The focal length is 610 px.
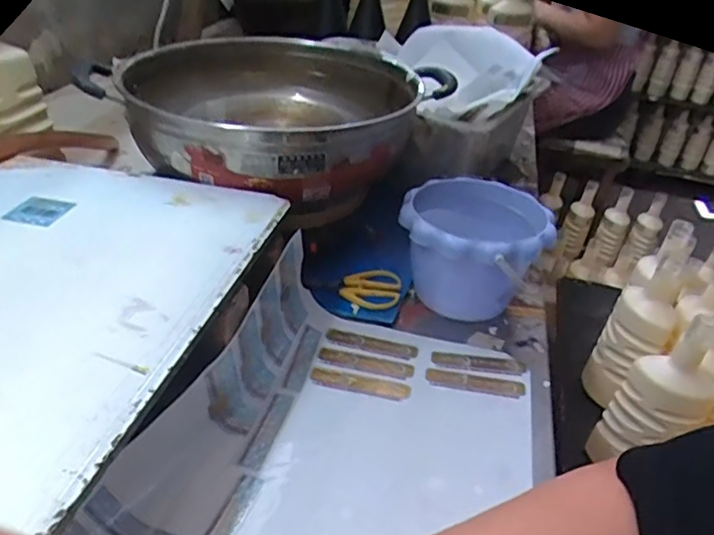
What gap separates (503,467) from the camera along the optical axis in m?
0.494

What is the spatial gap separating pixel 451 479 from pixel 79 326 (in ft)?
0.989

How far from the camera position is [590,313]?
1199 mm

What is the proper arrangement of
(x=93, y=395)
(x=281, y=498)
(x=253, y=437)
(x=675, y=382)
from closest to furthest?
(x=93, y=395) < (x=281, y=498) < (x=253, y=437) < (x=675, y=382)

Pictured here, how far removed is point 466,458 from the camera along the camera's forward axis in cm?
49.9

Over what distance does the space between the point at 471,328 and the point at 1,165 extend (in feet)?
1.677

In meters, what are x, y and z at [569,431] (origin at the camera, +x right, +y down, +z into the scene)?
(0.316, 0.245, 0.902)

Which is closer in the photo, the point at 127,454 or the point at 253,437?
the point at 127,454

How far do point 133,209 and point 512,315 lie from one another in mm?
411

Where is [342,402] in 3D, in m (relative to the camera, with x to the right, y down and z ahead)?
(-0.013, 0.122, 0.546)

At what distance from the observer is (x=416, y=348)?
0.616m

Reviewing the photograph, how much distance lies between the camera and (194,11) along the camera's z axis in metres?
1.153

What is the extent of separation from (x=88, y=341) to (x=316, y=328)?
26.4 centimetres

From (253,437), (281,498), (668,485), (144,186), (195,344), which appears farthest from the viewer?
(144,186)

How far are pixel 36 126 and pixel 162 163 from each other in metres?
0.171

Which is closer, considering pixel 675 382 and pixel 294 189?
pixel 294 189

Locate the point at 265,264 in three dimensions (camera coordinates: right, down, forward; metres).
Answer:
(-0.078, -0.002, 0.518)

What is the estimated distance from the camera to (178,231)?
0.510m

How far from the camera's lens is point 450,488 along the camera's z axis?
47.4cm

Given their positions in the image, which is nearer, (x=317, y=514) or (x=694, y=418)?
(x=317, y=514)

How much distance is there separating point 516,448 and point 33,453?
0.369m

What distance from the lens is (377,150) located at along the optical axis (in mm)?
599

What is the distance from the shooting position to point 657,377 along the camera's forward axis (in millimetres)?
739
